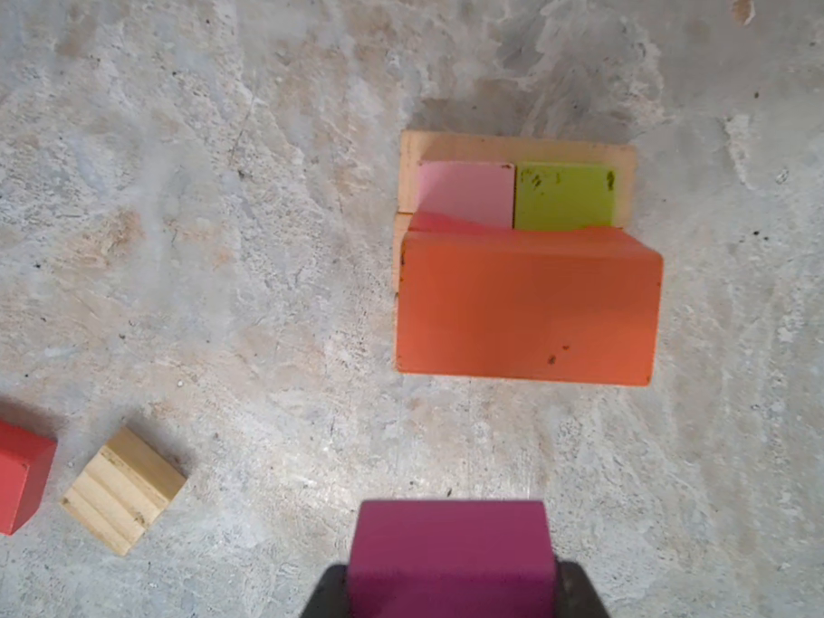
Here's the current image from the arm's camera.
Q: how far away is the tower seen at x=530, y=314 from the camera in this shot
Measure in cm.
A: approximately 13.9 centimetres
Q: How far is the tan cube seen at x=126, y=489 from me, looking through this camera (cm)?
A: approximately 21.5 centimetres
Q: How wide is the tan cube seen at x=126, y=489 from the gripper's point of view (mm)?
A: approximately 30 millimetres
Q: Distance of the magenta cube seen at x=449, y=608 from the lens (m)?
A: approximately 0.086 metres
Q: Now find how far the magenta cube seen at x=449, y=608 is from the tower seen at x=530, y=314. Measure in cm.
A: approximately 6.5 centimetres
